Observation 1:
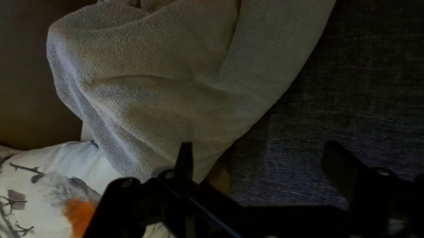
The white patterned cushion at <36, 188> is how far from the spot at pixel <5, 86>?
7.6 inches
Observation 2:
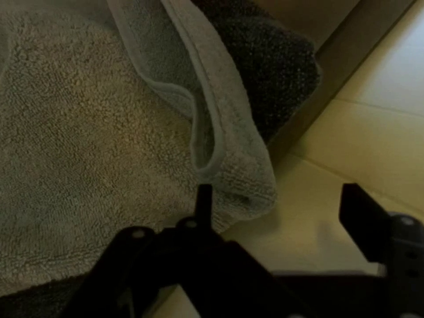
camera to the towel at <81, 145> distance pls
8.3 inches
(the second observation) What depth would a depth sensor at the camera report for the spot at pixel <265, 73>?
9.2 inches
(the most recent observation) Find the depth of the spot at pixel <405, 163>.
12.2 inches
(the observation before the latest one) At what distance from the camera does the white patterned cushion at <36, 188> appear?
17.0 inches
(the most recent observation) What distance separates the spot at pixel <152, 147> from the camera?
8.2 inches
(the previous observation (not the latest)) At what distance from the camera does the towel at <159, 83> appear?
14.1 inches
